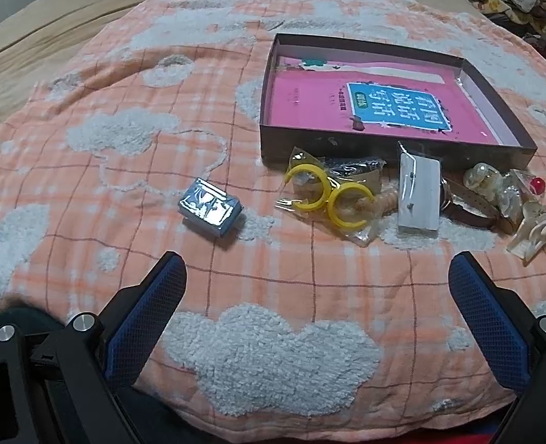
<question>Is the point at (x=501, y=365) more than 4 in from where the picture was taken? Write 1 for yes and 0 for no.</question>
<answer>0</answer>
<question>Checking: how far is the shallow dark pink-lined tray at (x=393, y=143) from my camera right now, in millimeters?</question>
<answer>It's about 263 mm away.</answer>
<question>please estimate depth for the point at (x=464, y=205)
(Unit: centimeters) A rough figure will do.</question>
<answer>27 cm.</answer>
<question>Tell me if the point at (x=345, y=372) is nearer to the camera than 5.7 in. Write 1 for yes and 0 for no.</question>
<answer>0</answer>
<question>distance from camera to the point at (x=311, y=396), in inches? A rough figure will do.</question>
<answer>I'd estimate 8 in.</answer>
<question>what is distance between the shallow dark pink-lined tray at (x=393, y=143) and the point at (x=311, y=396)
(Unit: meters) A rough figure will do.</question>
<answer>~0.22 m</answer>
